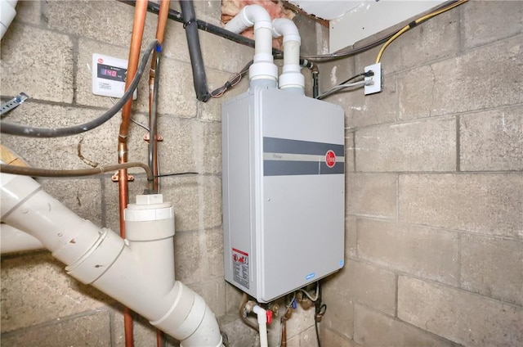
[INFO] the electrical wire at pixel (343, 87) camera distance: 115.6 centimetres
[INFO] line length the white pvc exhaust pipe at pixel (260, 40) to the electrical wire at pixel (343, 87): 37.3 centimetres
